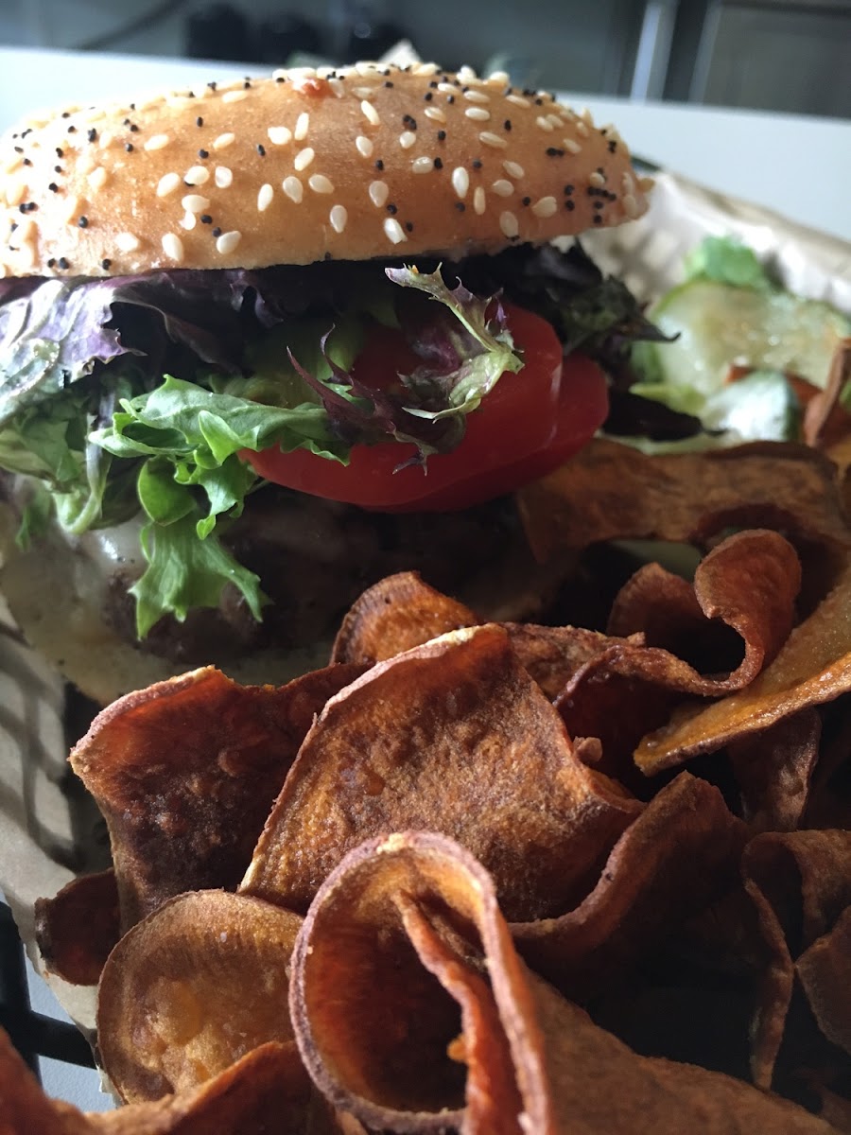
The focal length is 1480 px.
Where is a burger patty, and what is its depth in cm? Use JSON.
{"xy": [321, 571], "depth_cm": 26.7}
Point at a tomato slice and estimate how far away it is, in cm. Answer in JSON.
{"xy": [488, 444], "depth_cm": 25.4}
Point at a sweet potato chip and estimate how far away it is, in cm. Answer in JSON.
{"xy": [444, 778], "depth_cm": 20.6}
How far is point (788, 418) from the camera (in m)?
0.332
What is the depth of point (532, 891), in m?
0.202
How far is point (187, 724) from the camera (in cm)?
21.3
